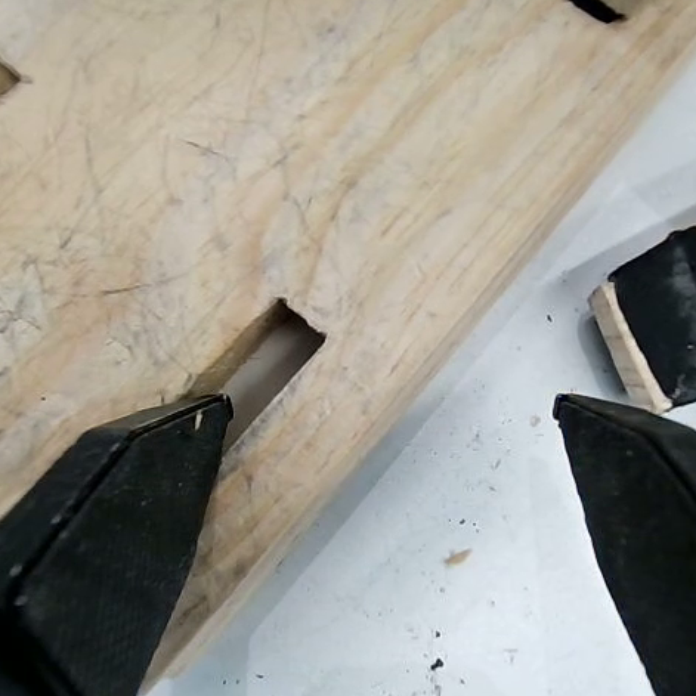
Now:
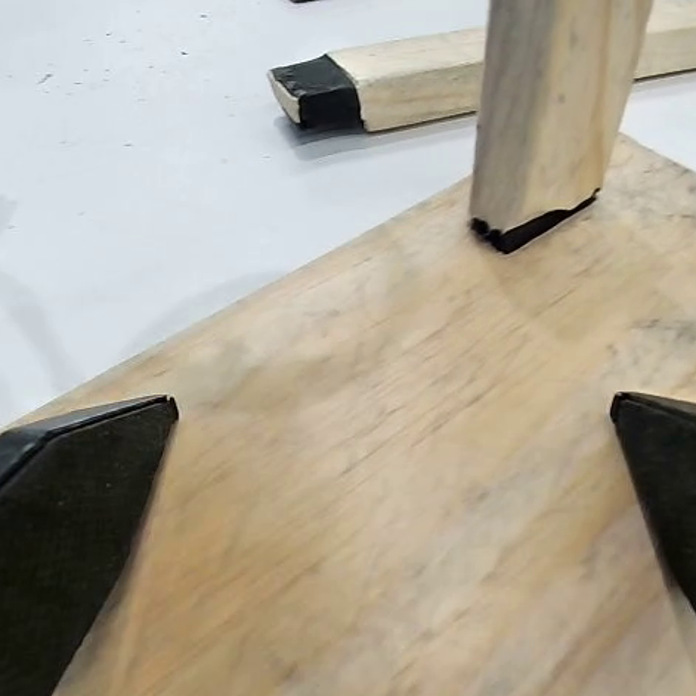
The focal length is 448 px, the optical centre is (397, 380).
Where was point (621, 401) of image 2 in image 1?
on the gripper
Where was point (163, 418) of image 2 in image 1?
on the gripper
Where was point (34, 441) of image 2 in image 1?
on the gripper
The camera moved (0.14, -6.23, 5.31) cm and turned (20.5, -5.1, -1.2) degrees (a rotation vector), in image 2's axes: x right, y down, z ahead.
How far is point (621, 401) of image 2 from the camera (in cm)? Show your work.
In image 1: it moves with the camera, so can't triangulate
Depth: about 8.9 cm
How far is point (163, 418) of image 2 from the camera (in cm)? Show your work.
In image 1: it moves with the camera, so can't triangulate
Depth: about 9.2 cm
